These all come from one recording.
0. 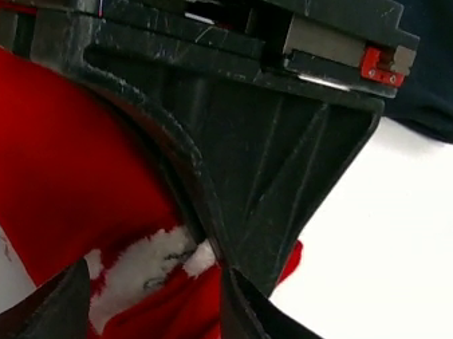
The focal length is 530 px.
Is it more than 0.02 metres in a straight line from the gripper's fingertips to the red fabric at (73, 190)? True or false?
True.

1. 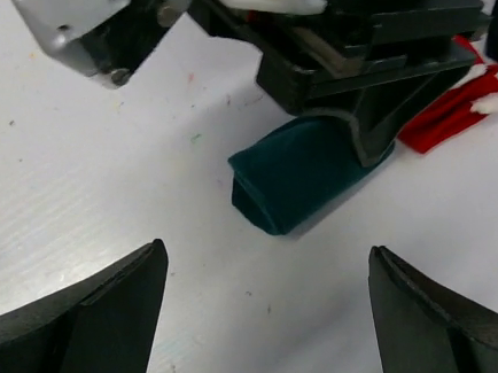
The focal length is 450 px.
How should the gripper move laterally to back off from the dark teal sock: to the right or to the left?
left

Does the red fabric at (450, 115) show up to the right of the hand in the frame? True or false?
True.

